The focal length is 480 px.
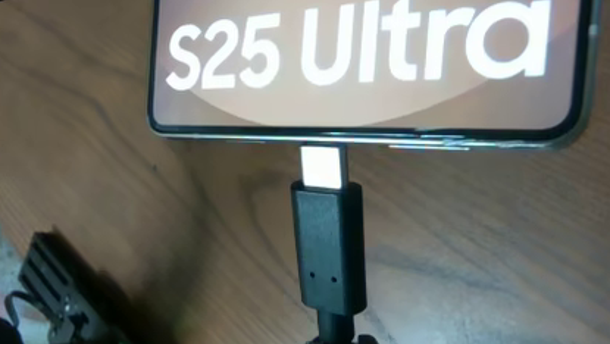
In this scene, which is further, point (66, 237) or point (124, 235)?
point (66, 237)

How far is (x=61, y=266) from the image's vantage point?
49.3 centimetres

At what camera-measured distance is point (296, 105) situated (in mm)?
78

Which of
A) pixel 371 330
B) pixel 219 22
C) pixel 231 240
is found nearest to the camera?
pixel 219 22

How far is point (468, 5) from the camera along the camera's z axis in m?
0.064

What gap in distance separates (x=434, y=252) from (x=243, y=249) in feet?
0.518

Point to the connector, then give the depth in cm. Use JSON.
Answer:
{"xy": [329, 247], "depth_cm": 8.7}

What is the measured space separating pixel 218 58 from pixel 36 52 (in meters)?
0.658

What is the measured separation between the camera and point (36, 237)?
53.8 centimetres

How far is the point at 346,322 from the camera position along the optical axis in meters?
0.089

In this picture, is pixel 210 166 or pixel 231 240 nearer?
pixel 231 240

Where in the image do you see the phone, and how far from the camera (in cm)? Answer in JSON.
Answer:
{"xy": [374, 30], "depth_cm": 7.1}

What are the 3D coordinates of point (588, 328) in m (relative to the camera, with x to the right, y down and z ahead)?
(0.146, 0.080, 0.232)

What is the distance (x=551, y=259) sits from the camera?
0.248 meters

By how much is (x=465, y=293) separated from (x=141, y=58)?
1.281 ft

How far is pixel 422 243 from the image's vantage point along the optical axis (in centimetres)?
29.3

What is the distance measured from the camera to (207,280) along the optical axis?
396 millimetres

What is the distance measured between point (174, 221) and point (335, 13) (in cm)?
38.4

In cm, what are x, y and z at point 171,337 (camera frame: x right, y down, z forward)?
(-11.6, 14.5, 41.2)
